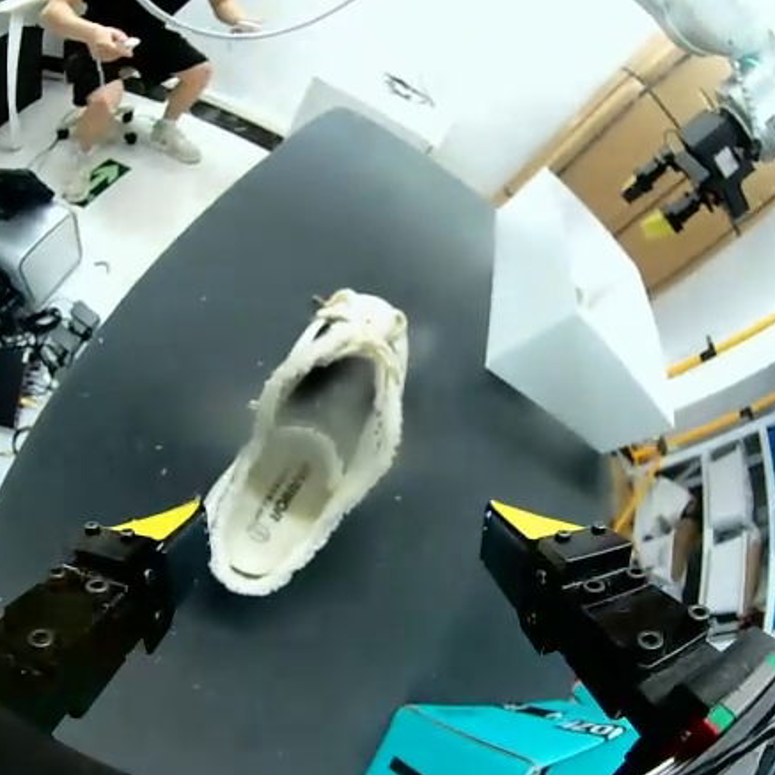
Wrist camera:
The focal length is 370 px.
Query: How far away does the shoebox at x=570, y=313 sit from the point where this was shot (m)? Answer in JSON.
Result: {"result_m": 0.328}
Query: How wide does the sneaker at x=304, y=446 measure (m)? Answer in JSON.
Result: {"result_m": 0.084}
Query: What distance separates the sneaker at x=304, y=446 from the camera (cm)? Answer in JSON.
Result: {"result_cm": 26.5}
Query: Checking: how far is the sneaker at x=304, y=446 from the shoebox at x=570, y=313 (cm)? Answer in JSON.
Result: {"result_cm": 28.8}
